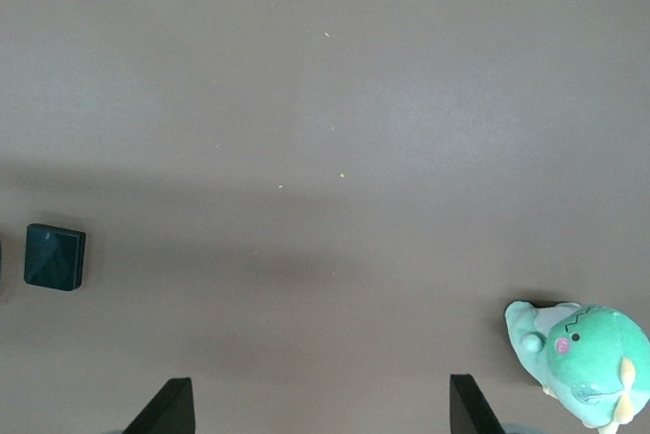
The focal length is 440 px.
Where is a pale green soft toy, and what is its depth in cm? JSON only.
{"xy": [591, 359], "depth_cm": 43.2}
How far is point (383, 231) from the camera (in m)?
0.586
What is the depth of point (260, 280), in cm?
60.2
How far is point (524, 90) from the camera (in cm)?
55.1
